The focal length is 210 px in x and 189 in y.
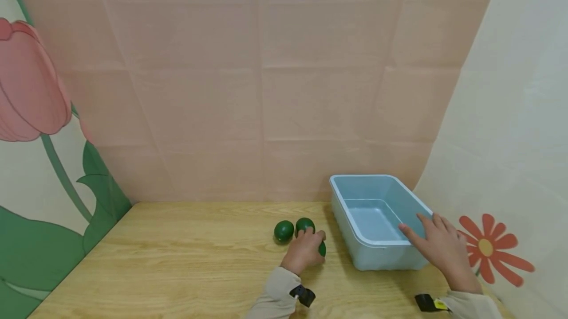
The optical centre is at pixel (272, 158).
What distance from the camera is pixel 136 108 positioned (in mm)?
581

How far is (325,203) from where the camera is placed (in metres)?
0.788

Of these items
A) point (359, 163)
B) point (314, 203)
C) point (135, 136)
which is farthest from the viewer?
point (314, 203)

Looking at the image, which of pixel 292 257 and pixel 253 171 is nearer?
pixel 292 257

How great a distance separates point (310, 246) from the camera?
456 millimetres

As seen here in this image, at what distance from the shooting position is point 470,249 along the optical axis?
0.544 m

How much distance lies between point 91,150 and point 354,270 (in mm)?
803

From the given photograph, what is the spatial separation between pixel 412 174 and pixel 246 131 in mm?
613

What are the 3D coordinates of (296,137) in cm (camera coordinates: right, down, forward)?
(7.2, -7.1, 63.3)

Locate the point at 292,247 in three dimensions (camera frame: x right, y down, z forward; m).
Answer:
(0.043, 0.215, 0.458)

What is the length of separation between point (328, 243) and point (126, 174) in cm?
70.6

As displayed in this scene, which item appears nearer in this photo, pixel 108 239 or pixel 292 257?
pixel 292 257

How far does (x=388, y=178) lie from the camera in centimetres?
65.9

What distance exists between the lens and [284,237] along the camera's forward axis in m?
0.596

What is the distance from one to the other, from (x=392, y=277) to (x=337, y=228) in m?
0.185

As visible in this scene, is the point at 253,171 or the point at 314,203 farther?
the point at 314,203

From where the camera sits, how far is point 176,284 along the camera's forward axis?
1.600 feet

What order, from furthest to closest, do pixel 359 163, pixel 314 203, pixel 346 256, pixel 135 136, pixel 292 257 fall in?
pixel 314 203 > pixel 359 163 > pixel 135 136 > pixel 346 256 > pixel 292 257

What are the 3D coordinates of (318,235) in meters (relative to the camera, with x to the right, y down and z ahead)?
(0.106, 0.199, 0.493)

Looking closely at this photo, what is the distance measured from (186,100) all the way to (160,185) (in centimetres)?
36.7

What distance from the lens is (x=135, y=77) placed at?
532 millimetres

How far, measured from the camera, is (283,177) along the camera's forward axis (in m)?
0.724

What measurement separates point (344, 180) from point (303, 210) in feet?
0.622
